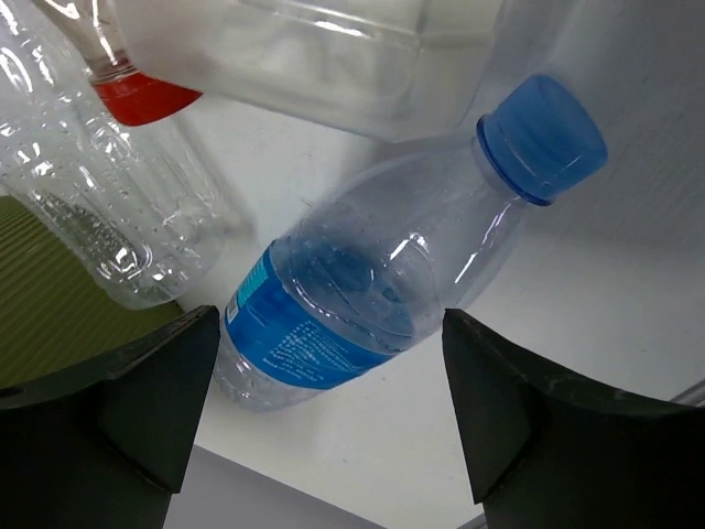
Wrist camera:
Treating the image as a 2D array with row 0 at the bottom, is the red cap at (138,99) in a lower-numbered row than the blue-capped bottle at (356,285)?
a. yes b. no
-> b.
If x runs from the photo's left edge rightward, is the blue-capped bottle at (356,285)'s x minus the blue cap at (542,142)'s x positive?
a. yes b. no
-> b.
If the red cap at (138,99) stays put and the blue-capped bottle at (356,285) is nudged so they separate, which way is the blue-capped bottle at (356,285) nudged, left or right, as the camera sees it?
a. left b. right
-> b.
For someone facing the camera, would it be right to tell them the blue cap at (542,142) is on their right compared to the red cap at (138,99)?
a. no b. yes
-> a.
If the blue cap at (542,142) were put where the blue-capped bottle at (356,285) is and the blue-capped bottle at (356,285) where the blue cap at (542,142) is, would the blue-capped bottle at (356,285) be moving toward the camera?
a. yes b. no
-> a.
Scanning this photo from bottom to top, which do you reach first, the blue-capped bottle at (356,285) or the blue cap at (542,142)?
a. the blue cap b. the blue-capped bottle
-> b.
